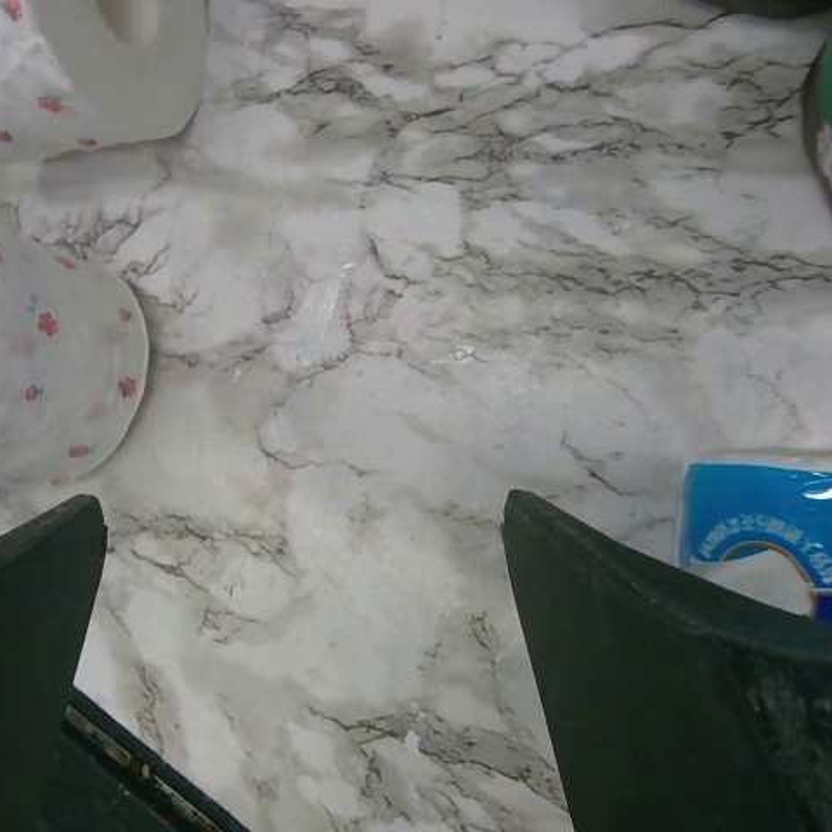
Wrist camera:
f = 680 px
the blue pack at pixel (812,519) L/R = right
